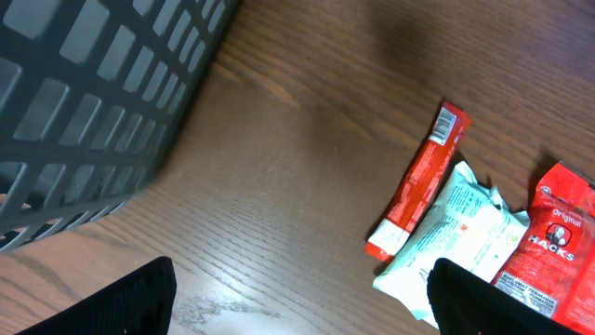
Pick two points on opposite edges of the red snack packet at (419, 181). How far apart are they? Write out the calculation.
Actual size ~ 15.5 cm
Edge pixels: (378, 258), (460, 109)
Size in the image = sqrt((460 - 378)**2 + (258 - 109)**2) = 170 px
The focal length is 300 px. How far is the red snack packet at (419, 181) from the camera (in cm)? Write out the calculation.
Depth = focal length * actual size / size in the image = 300 * 15.5 / 170 = 27.4 cm
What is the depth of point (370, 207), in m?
0.278
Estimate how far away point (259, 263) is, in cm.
27.7
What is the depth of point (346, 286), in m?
0.275
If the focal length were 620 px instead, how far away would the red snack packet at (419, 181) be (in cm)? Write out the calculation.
Depth = focal length * actual size / size in the image = 620 * 15.5 / 170 = 56.5 cm
